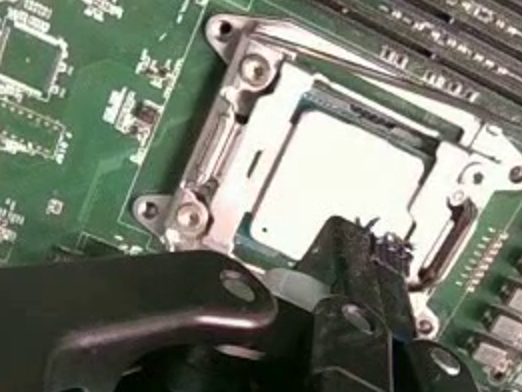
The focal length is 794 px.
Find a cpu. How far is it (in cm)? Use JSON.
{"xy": [349, 172], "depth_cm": 22.4}
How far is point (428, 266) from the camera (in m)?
0.242
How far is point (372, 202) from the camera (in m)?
0.229
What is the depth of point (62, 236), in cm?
24.0
